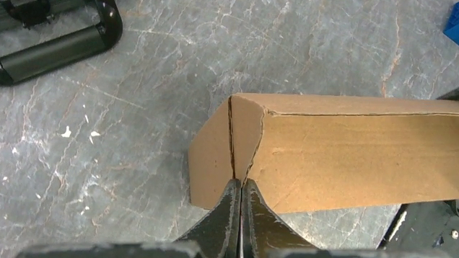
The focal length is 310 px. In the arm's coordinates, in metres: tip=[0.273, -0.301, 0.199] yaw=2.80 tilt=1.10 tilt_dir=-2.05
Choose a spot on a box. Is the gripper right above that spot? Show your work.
Box: at (333, 152)
Going straight down, the gripper lands at: (209, 195)
Offset right in the picture ≈ 0.055 m
Offset up in the picture ≈ 0.019 m
Picture right, in the arm's axes = (cos(yaw), sin(yaw)) = (cos(2.80), sin(2.80)) = (-0.942, 0.335)
Picture up, in the arm's axes = (-sin(yaw), cos(yaw)) = (-0.335, -0.942)
Move = offset right · picture right + offset up · picture up = 0.055 · (-0.942, 0.335) + 0.019 · (-0.335, -0.942) = (-0.058, 0.001) m
Goal = tip + move = (0.273, -0.301) + (-0.058, 0.001) = (0.215, -0.300) m
Distance to move = √((-0.058)² + 0.001²) = 0.058 m
Lined up (within 0.02 m)? 0.058 ≥ 0.02, so no
